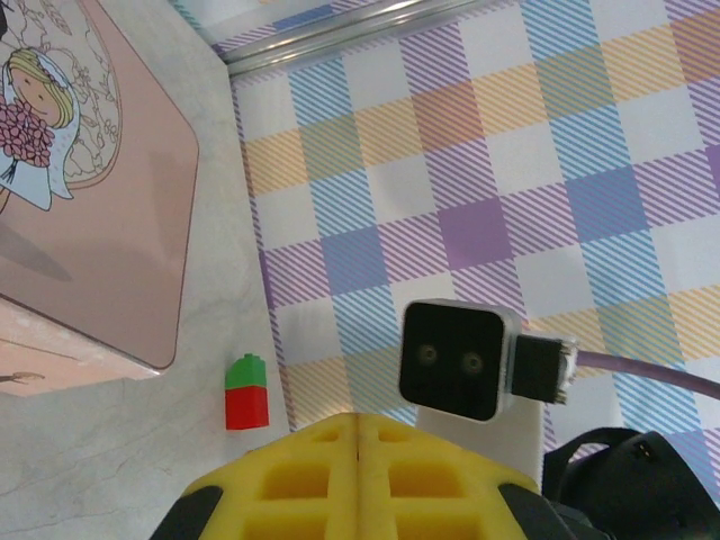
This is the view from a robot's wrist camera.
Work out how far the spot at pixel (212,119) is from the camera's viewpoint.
About 55.5 cm from the camera.
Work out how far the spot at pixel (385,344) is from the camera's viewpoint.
About 63.9 cm from the camera.
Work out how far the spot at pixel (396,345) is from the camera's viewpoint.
About 63.5 cm from the camera.
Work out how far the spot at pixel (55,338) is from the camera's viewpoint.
About 16.9 cm from the camera.
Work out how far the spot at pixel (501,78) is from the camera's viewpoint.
About 62.6 cm from the camera.
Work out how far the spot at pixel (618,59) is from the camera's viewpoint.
About 59.6 cm from the camera.
